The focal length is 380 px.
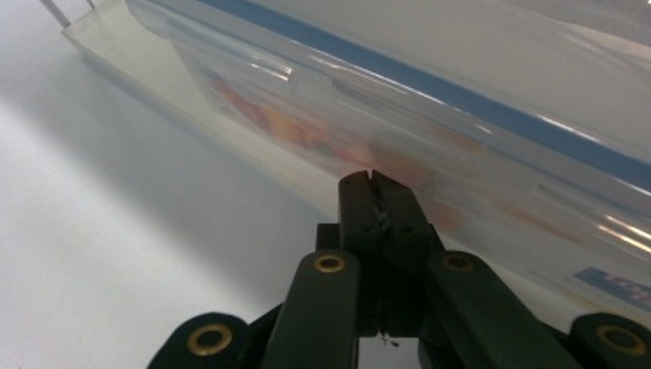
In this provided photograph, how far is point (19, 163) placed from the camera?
17.1 cm

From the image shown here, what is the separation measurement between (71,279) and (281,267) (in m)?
0.080

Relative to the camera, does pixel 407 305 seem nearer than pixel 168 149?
Yes

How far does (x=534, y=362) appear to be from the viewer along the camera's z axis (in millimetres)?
50

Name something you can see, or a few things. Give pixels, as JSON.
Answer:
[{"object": "clear container", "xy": [457, 104]}]

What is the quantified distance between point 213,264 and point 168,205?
33 millimetres

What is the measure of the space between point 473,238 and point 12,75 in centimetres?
23.3

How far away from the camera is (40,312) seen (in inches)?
5.51

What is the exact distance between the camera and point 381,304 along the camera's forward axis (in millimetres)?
79

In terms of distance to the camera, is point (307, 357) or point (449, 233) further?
point (449, 233)

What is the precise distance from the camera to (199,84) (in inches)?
6.92

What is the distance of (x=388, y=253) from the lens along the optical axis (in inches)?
3.06

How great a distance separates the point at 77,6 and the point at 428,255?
0.244 meters

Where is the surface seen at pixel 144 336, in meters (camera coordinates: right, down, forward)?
(-0.063, 0.053, 0.133)

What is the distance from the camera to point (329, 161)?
0.144 metres

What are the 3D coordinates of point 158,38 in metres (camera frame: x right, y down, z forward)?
(-0.087, -0.076, 0.198)

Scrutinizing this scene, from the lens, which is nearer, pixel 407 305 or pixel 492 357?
pixel 492 357

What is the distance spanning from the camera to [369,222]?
8.3 centimetres
